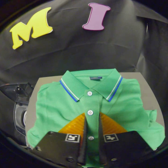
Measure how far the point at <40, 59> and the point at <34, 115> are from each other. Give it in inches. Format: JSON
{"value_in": 20.3}

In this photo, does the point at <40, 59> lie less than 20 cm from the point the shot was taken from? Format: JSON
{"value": false}

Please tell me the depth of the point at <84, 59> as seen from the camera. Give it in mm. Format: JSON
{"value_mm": 606}

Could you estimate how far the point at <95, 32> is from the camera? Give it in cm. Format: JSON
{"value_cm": 40.9}

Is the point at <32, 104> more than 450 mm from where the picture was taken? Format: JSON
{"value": false}

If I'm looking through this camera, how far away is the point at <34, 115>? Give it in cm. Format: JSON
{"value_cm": 18.5}

